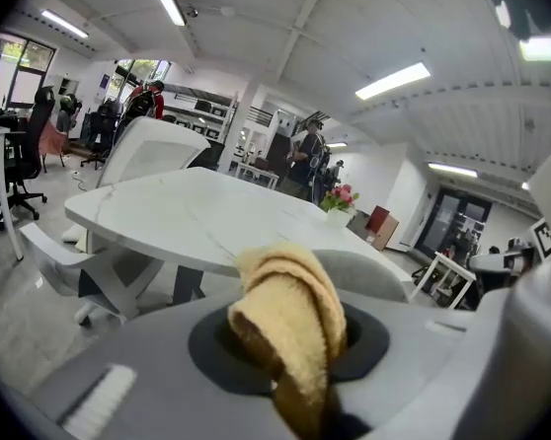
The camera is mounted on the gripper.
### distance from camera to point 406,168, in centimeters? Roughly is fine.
Approx. 284 centimeters

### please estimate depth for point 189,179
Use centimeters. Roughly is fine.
Approx. 43 centimeters

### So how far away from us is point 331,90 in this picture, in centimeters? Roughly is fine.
Approx. 232 centimeters

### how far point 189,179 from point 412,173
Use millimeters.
Approx. 4703 millimeters

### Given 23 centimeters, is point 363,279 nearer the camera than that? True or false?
True

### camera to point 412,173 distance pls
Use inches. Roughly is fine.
Approx. 115 inches

